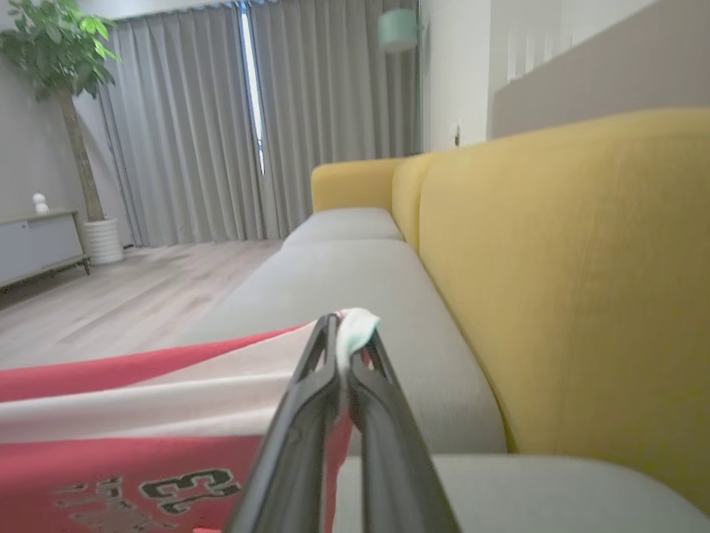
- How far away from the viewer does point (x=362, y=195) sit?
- approximately 2.668 m
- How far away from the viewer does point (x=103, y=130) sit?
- approximately 3.391 m
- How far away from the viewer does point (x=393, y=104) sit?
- approximately 3.375 m
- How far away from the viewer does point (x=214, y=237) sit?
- approximately 3.688 m
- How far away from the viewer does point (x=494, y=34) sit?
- approximately 1.486 m
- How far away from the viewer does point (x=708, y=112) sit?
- approximately 0.386 m
